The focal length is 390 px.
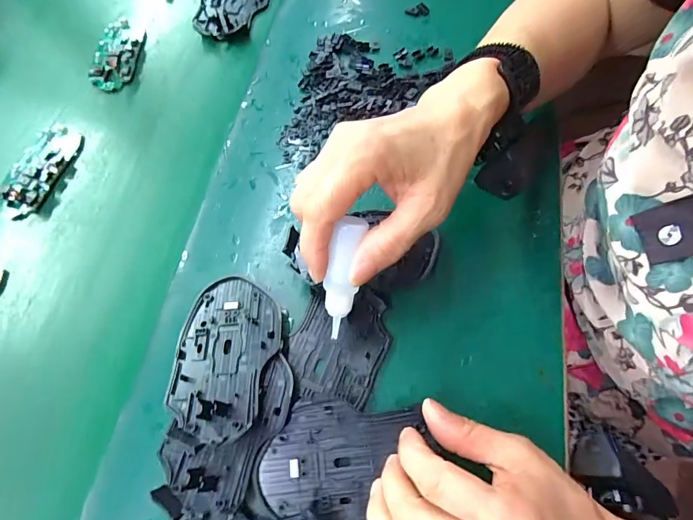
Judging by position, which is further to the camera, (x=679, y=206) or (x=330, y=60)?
(x=330, y=60)

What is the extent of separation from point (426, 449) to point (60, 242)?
0.33 m

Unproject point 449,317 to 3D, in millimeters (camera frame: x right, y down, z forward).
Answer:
(76, 42, 286)

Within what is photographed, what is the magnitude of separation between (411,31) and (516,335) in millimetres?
323

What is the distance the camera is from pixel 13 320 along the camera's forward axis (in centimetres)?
31.0

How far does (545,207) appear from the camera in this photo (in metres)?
0.33

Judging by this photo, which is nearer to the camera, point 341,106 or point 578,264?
point 578,264

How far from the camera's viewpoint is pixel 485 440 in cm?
22.0

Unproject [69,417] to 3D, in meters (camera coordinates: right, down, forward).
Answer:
(-0.203, 0.115, 0.286)

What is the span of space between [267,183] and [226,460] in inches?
8.40

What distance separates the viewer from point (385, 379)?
27.0cm

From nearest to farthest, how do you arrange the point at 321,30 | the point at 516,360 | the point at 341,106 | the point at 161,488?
the point at 161,488 → the point at 516,360 → the point at 341,106 → the point at 321,30

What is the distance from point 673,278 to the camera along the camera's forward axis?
0.21 meters

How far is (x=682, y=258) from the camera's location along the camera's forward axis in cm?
21.0

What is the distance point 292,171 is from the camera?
34.3 cm

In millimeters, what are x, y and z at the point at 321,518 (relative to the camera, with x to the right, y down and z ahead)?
(-15, 154, 232)

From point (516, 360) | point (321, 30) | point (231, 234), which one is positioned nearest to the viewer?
point (516, 360)

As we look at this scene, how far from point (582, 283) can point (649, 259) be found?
99mm

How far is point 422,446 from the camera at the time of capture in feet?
0.68

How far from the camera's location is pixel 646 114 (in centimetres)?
21.9

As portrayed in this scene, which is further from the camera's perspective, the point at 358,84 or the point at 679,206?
the point at 358,84

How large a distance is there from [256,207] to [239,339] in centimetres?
11.5

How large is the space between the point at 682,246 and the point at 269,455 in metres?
0.27
